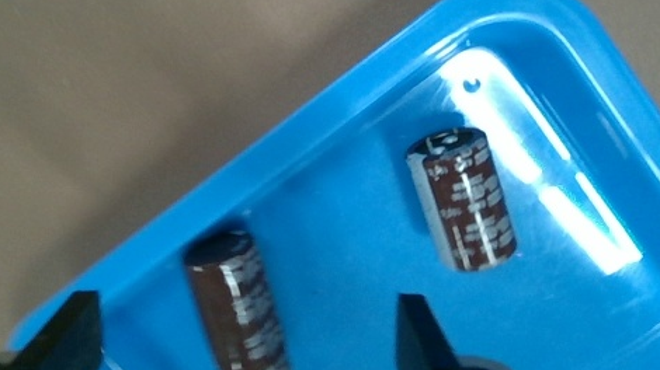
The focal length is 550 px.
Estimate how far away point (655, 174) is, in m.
0.18
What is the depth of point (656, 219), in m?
0.20
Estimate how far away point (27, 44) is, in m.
0.22
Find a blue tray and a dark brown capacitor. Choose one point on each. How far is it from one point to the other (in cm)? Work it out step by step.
Blue tray: pixel (607, 300), depth: about 22.4 cm
Dark brown capacitor: pixel (223, 265), depth: about 20.4 cm
Offset across the image: about 15.8 cm
Depth offset = 22.4 - 20.4 = 2.0 cm
Straight-line distance = sqrt(offset across the image^2 + depth offset^2) = sqrt(15.8^2 + 2.0^2) = 15.9 cm
